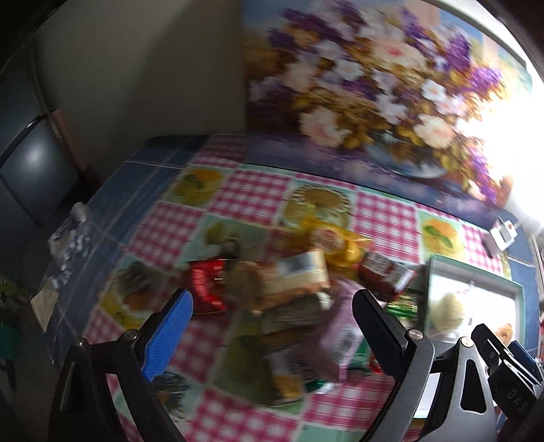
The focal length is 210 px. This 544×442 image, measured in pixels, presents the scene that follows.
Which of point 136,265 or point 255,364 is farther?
point 136,265

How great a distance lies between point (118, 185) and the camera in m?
0.447

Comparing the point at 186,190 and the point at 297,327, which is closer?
the point at 297,327

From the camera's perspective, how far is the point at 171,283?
0.282 meters

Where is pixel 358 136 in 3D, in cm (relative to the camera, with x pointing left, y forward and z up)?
(-14.9, 30.6, 16.5)

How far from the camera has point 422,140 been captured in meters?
0.257

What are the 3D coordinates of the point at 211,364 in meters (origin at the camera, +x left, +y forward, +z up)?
(0.074, 0.214, -0.163)

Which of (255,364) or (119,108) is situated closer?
(255,364)

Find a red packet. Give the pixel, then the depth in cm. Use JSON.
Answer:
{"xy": [206, 284], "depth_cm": 24.9}

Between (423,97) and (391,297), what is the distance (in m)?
0.310

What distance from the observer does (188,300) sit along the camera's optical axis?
10.0 cm

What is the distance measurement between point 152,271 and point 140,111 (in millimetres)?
595

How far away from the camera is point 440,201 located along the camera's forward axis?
0.303 metres

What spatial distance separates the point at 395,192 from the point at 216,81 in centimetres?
47.7

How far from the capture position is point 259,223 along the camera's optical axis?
0.329 meters

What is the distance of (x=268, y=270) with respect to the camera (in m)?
0.226

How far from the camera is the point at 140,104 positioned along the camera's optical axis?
19.69 inches

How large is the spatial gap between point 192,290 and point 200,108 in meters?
0.481
